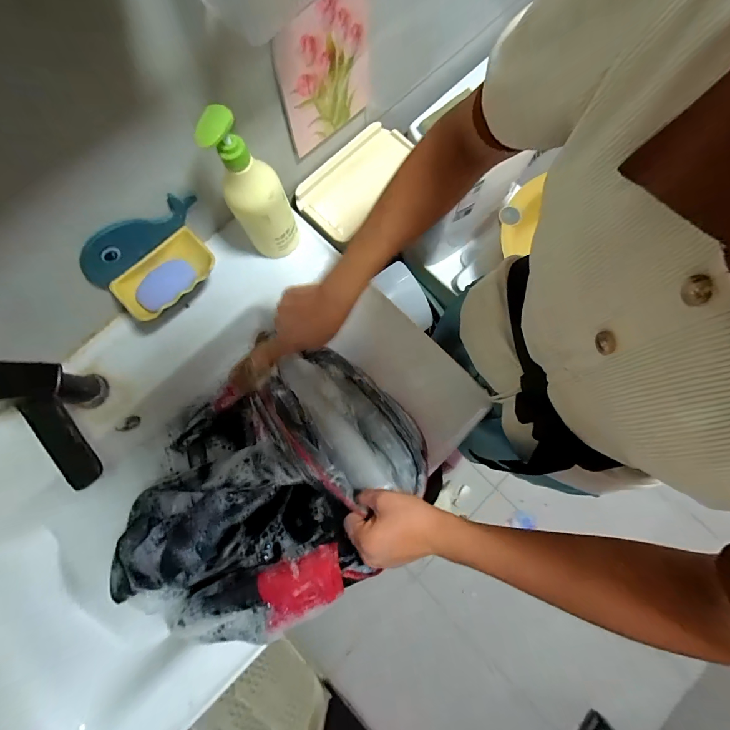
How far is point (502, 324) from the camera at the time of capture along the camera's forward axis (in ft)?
1.275

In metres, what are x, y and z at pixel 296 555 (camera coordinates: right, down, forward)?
(-0.080, 0.224, 0.416)

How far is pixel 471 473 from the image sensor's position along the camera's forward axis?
4.067ft

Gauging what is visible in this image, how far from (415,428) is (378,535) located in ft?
0.470

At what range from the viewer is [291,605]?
0.390 metres

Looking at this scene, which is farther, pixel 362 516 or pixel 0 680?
pixel 0 680

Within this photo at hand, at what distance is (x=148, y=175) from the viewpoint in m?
0.416

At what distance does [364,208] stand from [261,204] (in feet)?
1.052

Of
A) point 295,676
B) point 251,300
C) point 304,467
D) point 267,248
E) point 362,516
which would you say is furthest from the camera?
point 295,676

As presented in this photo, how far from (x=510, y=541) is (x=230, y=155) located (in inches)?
18.71

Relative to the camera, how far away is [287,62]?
41.9cm

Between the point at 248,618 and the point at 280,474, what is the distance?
160 millimetres

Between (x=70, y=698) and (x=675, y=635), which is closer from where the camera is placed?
(x=675, y=635)

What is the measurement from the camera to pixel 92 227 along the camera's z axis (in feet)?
1.392

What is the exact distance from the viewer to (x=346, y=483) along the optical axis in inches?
17.19

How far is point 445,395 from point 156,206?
1.476ft

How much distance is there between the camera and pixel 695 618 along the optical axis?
0.251 meters

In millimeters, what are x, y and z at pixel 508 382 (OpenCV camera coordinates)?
(162, 20, 401)

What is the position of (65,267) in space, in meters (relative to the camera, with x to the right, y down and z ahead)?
(-0.365, -0.118, 0.432)

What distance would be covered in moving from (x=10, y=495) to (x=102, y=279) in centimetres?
35.0

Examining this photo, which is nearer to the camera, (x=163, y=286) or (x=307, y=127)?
(x=163, y=286)

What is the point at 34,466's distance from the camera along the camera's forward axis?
523mm

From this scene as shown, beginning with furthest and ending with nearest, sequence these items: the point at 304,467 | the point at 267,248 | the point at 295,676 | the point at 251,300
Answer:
the point at 295,676, the point at 251,300, the point at 267,248, the point at 304,467
